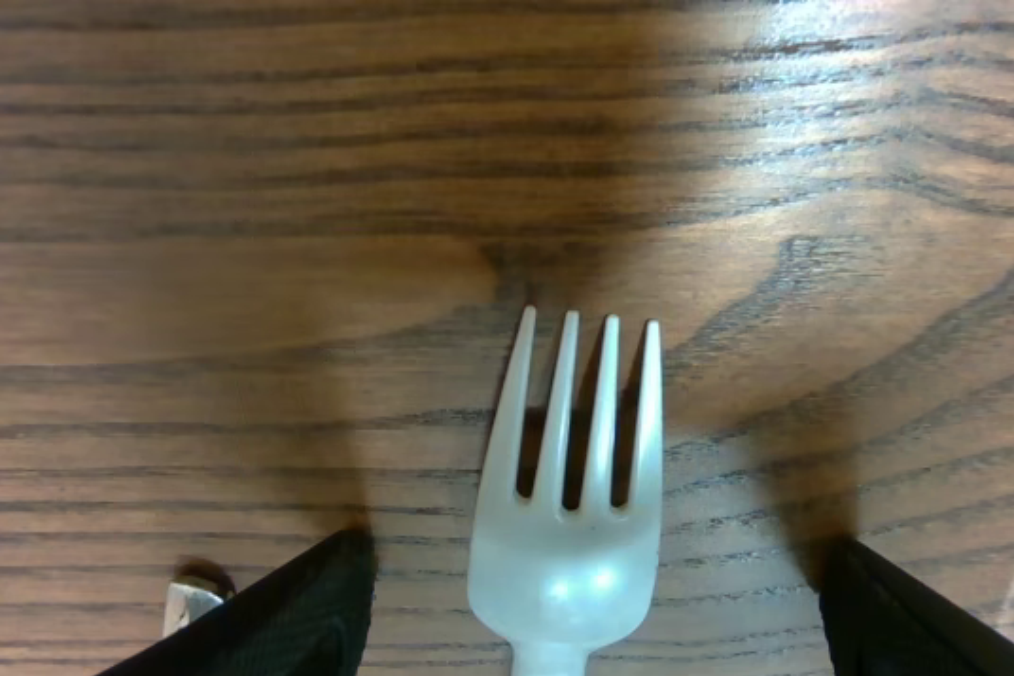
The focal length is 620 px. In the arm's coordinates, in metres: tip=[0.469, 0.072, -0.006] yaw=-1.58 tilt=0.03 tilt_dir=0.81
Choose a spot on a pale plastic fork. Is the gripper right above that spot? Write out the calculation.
Pale plastic fork: at (562, 570)
Spot straight below the gripper: (594, 560)
Error right in the picture ~ -0.004 m
Error up in the picture ~ 0.008 m
Picture right, in the arm's axes = (cos(yaw), sin(yaw)) = (cos(-1.58), sin(-1.58)) = (-0.009, -1.000)
Picture up, in the arm's axes = (-sin(yaw), cos(yaw)) = (1.000, -0.009)
Move = error right * picture right + error up * picture up = -0.004 * (-0.009, -1.000) + 0.008 * (1.000, -0.009) = (0.008, 0.004) m
New position = tip + move = (0.469, 0.072) + (0.008, 0.004) = (0.477, 0.076) m
Length of the move = sqrt(0.008**2 + 0.004**2) = 0.009 m
Lined up (within 0.02 m)? 0.009 < 0.02, so yes
